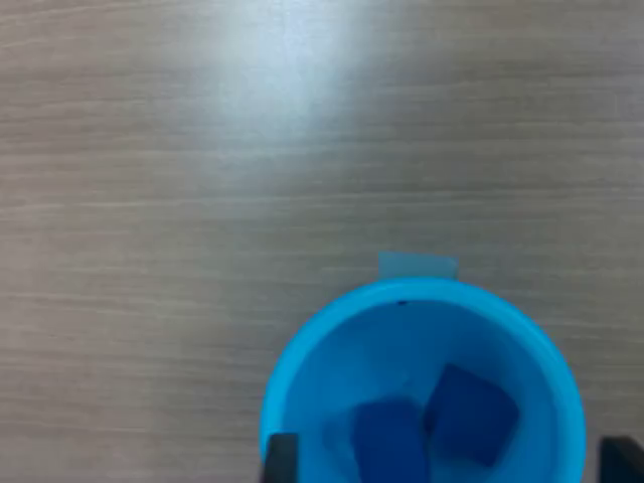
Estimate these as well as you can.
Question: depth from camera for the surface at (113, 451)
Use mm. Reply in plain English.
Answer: Seen from the camera, the surface at (113, 451) lies at a depth of 279 millimeters.

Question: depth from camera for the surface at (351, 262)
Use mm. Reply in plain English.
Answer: Seen from the camera, the surface at (351, 262) lies at a depth of 265 millimeters.

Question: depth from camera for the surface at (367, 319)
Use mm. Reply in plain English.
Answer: Seen from the camera, the surface at (367, 319) lies at a depth of 255 millimeters.

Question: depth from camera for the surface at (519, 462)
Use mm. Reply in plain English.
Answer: Seen from the camera, the surface at (519, 462) lies at a depth of 219 millimeters.

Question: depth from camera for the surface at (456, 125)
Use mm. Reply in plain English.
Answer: Seen from the camera, the surface at (456, 125) lies at a depth of 258 millimeters.

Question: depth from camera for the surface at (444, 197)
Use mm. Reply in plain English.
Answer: Seen from the camera, the surface at (444, 197) lies at a depth of 260 millimeters.

